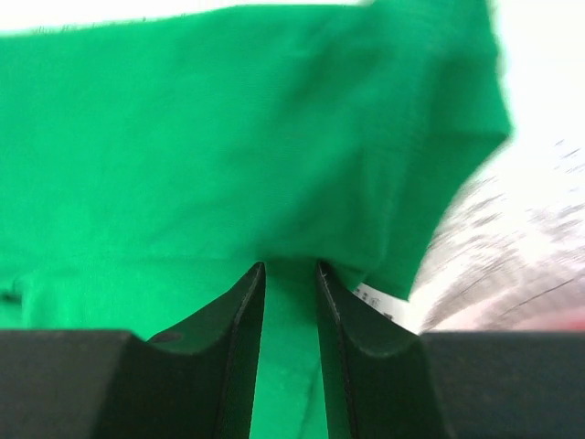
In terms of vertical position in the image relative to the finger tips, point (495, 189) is further up.
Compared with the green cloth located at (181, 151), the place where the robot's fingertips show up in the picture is lower.
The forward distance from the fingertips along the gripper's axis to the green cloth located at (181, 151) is 1.2 inches.
